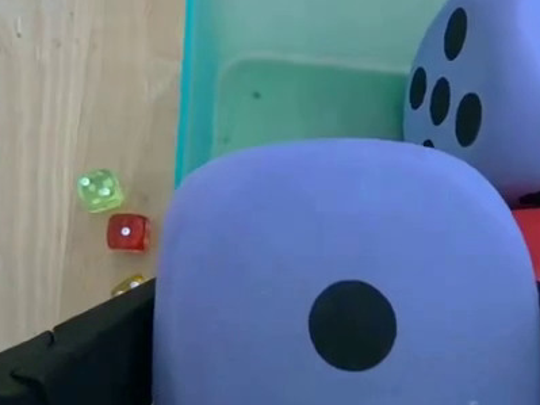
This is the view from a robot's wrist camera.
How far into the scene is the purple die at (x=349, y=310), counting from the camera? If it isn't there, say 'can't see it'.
3 in from the camera.
